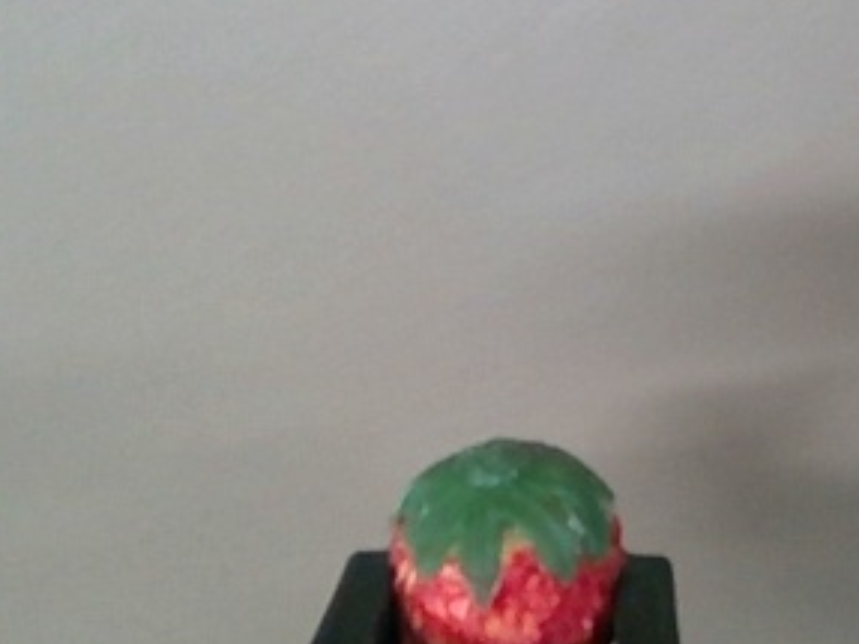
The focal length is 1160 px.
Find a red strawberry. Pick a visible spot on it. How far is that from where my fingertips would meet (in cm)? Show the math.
Where the fingertips would meet: pixel (514, 624), depth ≈ 16.4 cm
Red strawberry: pixel (507, 534), depth ≈ 14.2 cm
Forward = object depth - fingertip depth = 14.2 - 16.4 = -2.2 cm
Right of the fingertips ≈ 0.1 cm
Down from the fingertips ≈ -1.9 cm
Total distance = √(forward² + right² + down²) = √((-2.2)² + 0.1² + (-1.9)²) = 2.9 cm
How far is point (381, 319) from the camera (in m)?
0.25
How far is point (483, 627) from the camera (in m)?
0.14
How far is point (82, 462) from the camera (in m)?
0.27
